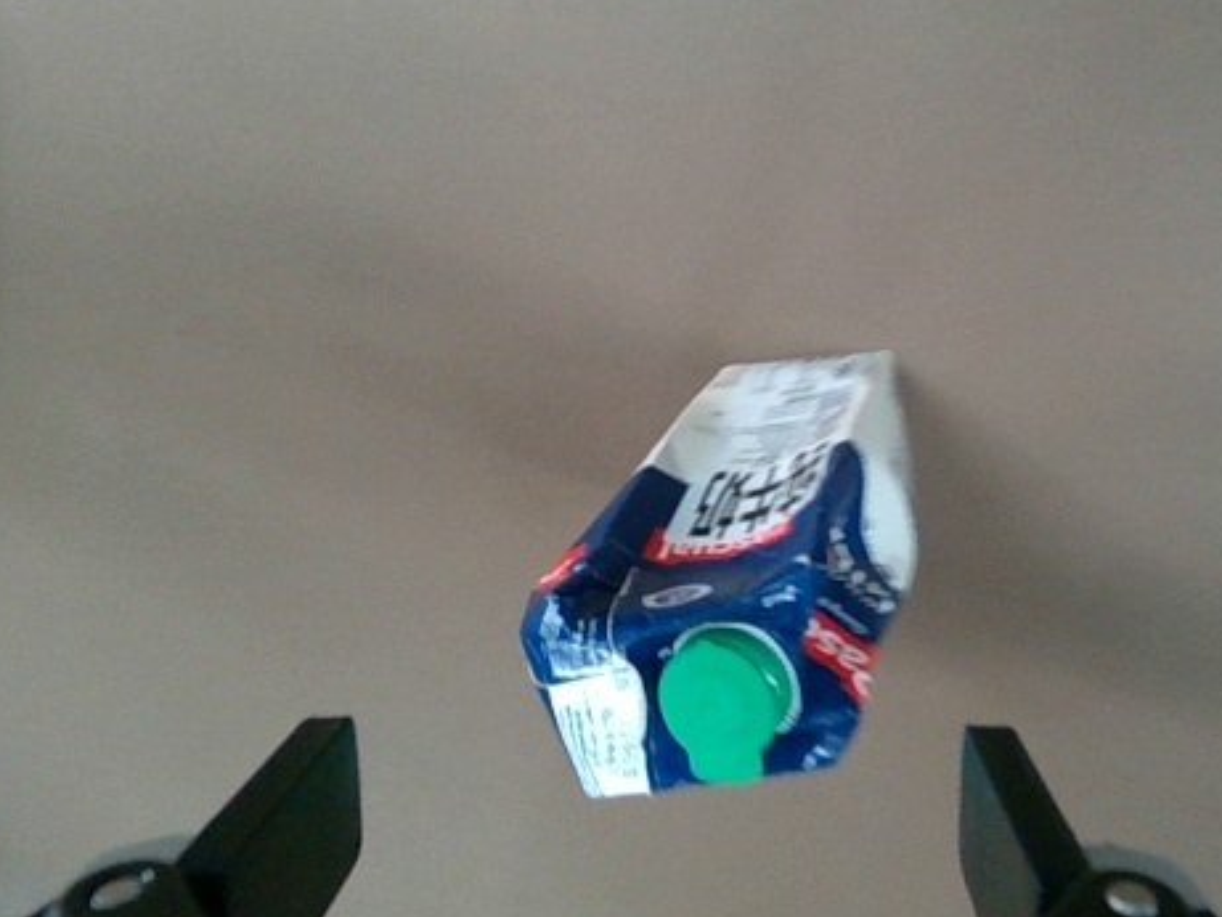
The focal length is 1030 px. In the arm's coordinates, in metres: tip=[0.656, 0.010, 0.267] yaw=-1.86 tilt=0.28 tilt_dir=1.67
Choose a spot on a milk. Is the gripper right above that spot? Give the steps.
Milk: at (748, 560)
Where the gripper would land: (810, 498)
Gap right in the image: about -0.012 m
Gap up in the image: about -0.011 m
Image right, in the arm's axes = (cos(yaw), sin(yaw)) = (cos(-1.86), sin(-1.86)) = (-0.285, -0.958)
Image up, in the arm's axes = (-sin(yaw), cos(yaw)) = (0.958, -0.285)
Move = gap right * image right + gap up * image up = -0.012 * (-0.285, -0.958) + (-0.011) * (0.958, -0.285) = (-0.007, 0.015) m
New position = tip + move = (0.656, 0.010) + (-0.007, 0.015) = (0.649, 0.025) m
Distance to move = sqrt((-0.007)^2 + 0.015^2) = 0.017 m
Lined up (within 0.02 m)? 0.017 < 0.02, so yes
